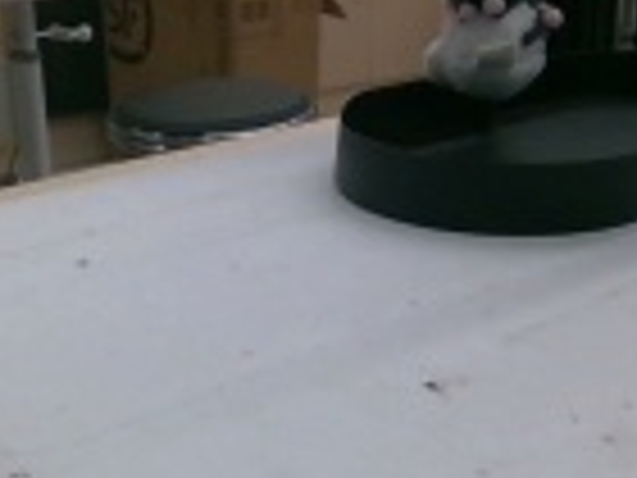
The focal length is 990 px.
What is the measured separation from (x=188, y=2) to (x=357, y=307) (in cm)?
217.1

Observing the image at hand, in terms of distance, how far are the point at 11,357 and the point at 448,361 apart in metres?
0.134

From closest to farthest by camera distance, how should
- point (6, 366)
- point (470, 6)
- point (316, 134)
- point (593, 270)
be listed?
point (6, 366) → point (593, 270) → point (470, 6) → point (316, 134)

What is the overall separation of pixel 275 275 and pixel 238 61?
2.047 m

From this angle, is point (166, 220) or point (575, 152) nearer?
point (166, 220)

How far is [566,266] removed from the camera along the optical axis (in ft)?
1.210

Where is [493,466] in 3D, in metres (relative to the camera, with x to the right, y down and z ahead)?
(0.043, 0.056, 0.245)

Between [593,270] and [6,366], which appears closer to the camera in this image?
[6,366]

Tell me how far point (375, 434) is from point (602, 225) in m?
0.186

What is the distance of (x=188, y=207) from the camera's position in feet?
1.435

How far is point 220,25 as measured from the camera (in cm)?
233.9

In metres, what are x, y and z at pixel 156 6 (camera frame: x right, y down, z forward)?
(-0.410, -0.586, 2.479)

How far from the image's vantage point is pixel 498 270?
0.366 metres

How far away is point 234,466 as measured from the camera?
24.5 cm

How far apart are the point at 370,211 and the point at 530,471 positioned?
201 mm

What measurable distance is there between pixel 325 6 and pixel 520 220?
237.3 cm

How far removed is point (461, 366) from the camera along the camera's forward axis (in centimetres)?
29.4

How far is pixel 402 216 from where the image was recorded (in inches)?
16.31

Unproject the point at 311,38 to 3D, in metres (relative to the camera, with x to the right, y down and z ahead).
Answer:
(-0.020, -0.502, 2.479)

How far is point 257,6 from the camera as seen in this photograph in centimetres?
234.6

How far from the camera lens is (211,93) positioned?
5.072 ft

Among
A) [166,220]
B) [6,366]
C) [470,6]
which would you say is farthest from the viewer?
[470,6]
